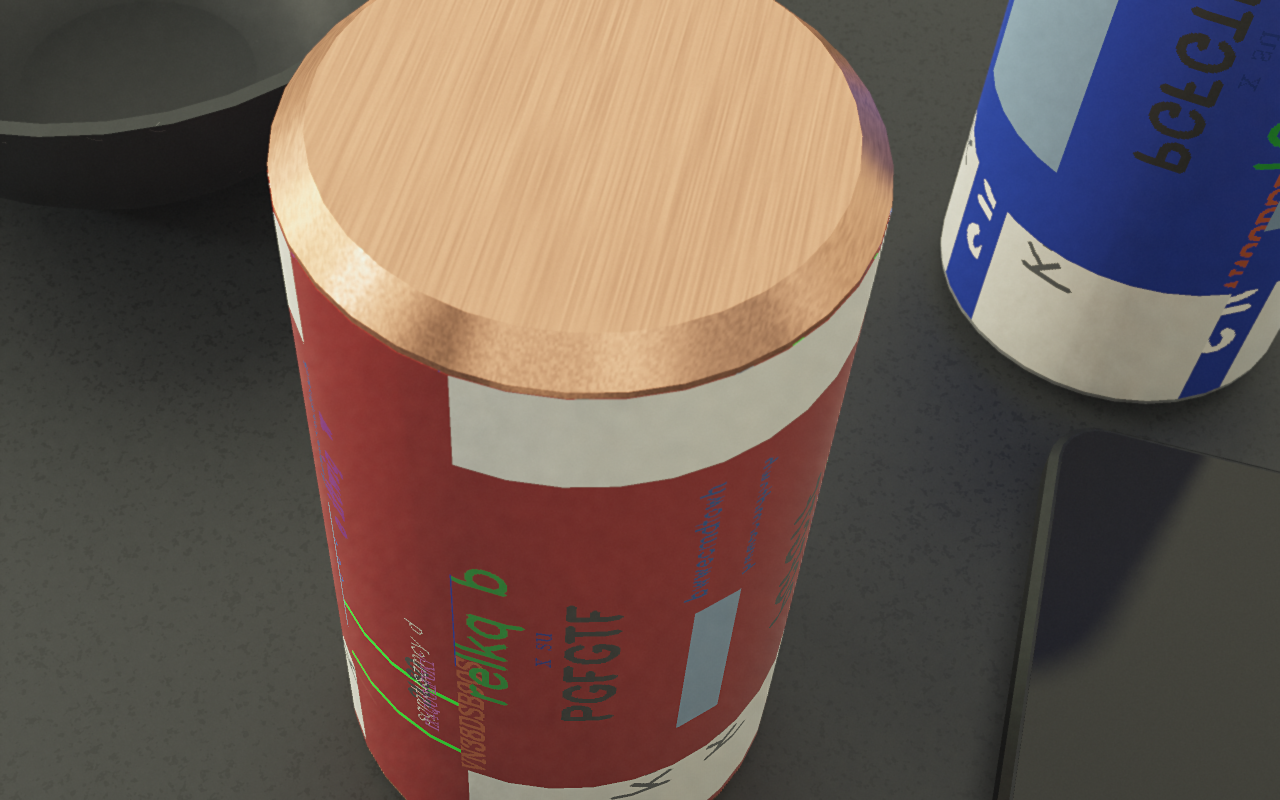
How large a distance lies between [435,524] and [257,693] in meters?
0.098

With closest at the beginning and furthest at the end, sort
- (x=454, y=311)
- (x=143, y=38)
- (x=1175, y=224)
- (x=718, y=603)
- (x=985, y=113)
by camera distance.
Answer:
(x=454, y=311)
(x=718, y=603)
(x=1175, y=224)
(x=985, y=113)
(x=143, y=38)

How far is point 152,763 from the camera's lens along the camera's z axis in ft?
0.852

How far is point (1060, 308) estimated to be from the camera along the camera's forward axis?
0.973 feet

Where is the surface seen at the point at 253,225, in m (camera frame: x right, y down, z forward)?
(-0.075, -0.034, 0.328)

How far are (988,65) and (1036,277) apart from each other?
9.0 centimetres

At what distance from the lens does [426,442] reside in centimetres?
17.2

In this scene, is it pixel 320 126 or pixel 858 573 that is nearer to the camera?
pixel 320 126

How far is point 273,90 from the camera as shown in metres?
0.285

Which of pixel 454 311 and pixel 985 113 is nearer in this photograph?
pixel 454 311

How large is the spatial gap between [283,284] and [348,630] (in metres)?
0.107

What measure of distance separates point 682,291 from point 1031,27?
0.134 m

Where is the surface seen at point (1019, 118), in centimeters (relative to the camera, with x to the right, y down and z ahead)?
(6.3, -4.7, 28.2)

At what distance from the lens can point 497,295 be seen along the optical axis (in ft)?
0.527

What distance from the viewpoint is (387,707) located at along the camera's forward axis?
23.3 centimetres

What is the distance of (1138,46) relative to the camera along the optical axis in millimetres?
252

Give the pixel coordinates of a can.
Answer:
(572, 371)

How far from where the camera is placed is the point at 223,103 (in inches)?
11.09
